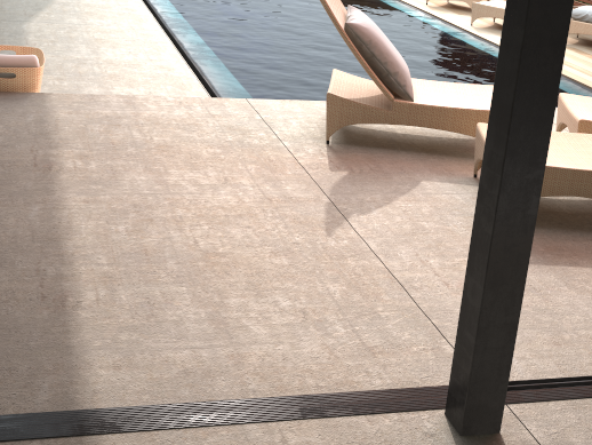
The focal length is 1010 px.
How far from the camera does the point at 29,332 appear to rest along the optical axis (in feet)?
10.7

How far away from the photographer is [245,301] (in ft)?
11.8

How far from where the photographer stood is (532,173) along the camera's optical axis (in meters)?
2.58

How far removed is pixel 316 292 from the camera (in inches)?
147

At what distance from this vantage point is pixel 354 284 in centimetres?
383

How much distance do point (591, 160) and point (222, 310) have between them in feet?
7.14

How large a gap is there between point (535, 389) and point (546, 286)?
3.04 ft

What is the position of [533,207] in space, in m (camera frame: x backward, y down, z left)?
(-2.62, -0.04, -0.62)

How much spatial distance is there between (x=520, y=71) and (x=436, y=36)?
9381 mm

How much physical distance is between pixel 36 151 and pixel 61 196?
67cm

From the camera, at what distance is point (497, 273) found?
267cm

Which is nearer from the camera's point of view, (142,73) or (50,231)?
(50,231)

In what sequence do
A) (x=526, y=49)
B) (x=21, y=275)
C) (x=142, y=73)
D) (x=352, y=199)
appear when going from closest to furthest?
(x=526, y=49)
(x=21, y=275)
(x=352, y=199)
(x=142, y=73)

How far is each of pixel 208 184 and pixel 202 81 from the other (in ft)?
12.3

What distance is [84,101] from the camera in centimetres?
609

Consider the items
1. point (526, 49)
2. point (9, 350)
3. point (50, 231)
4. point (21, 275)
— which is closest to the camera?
point (526, 49)

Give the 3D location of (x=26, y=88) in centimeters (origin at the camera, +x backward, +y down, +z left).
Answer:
(-619, -81, 162)

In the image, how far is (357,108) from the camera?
557 centimetres

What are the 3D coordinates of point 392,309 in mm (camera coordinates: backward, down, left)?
(-3644, 314, -350)

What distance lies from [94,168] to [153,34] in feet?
17.6

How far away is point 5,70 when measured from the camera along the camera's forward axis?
6.07m

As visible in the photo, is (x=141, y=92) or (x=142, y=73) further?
(x=142, y=73)

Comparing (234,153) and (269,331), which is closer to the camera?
(269,331)
